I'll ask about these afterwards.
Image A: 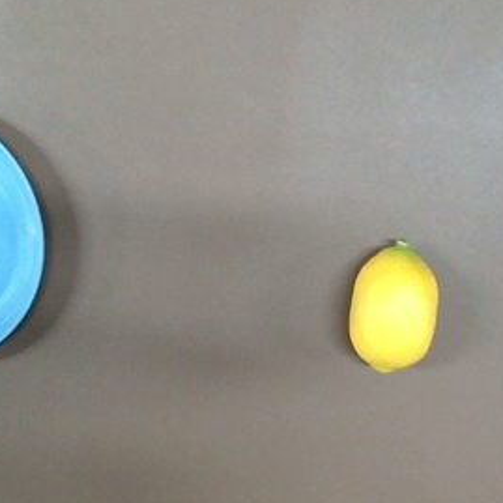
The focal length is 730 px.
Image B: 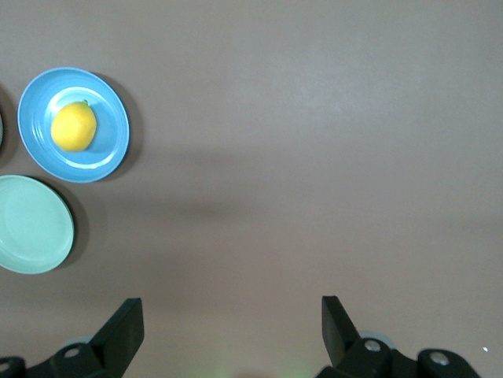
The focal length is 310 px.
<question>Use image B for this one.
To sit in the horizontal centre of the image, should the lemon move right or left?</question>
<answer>Right.</answer>
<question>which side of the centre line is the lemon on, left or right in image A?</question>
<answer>Right.</answer>
